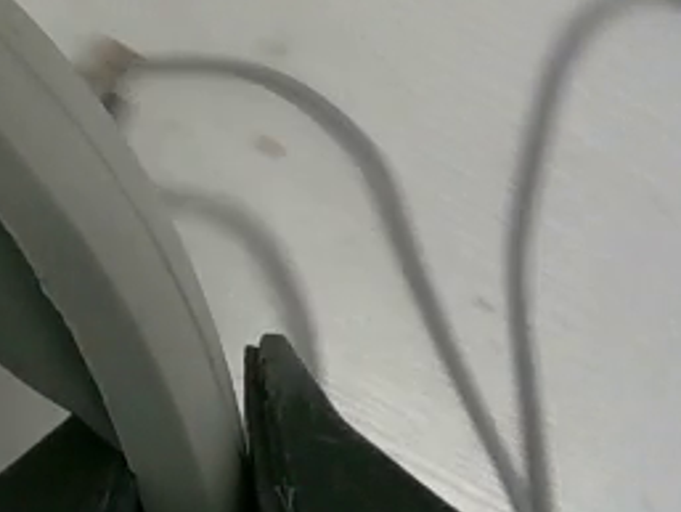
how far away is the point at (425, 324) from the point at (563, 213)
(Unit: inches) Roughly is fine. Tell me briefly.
Roughly 2 inches.
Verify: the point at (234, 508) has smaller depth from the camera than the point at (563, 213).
Yes.
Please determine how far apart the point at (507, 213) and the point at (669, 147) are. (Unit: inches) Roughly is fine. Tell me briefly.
I'd say 2 inches.
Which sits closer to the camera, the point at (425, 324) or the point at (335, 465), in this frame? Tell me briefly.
I'd say the point at (335, 465).
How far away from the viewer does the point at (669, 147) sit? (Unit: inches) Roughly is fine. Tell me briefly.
The point at (669, 147) sits about 11 inches away.
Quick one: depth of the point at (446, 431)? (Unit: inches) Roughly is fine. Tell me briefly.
The camera is 11 inches from the point at (446, 431).
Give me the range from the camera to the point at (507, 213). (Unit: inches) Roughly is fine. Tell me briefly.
Approximately 11 inches.
